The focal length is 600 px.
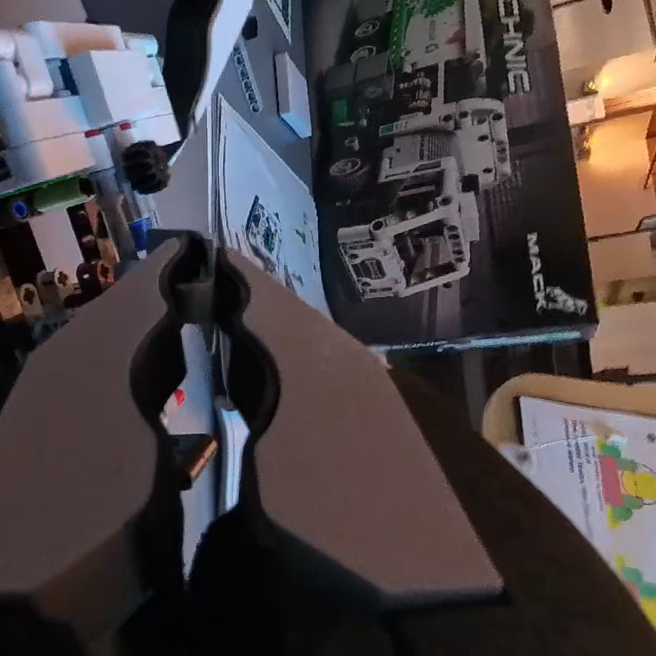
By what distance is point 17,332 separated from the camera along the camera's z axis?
5.84 inches

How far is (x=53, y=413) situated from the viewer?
8.1 cm

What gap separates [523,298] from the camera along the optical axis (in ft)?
1.504

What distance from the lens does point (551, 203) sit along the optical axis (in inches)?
18.51

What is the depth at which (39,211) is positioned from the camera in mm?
153

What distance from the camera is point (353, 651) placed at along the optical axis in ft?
0.198

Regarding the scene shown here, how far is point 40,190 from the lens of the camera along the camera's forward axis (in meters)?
0.149

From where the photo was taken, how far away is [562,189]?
47.0cm

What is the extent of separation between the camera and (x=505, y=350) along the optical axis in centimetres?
136.4
